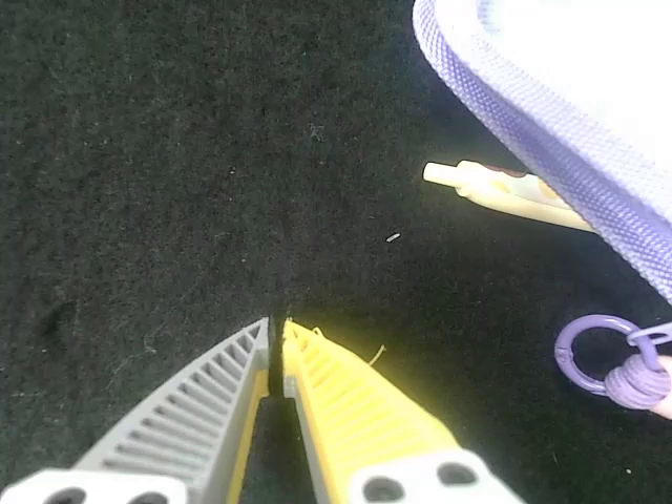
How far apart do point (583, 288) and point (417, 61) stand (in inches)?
3.52

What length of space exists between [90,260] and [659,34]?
0.648 ft

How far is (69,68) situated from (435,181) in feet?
0.403

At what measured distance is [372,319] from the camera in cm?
14.6

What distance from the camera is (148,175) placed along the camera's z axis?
15.0 centimetres

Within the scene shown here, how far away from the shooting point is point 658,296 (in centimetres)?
14.9

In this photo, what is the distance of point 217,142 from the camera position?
5.99 inches

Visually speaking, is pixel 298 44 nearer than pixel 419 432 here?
No

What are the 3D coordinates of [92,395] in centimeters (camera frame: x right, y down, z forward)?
(-6.8, 4.4, 14.0)

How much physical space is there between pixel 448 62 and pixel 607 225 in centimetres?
5.7

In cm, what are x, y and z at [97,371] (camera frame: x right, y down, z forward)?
(-6.7, 3.7, 14.1)

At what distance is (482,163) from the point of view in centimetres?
15.3

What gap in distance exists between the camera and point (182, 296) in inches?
5.71

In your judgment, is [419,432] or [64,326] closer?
[419,432]

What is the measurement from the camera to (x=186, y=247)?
147 mm

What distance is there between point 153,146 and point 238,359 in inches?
3.09

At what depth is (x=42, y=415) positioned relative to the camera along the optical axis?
0.139 metres

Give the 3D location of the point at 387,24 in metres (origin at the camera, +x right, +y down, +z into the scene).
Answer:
(0.021, -0.073, 0.159)

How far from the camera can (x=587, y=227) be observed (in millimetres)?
148

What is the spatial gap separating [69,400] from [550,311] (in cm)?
14.7
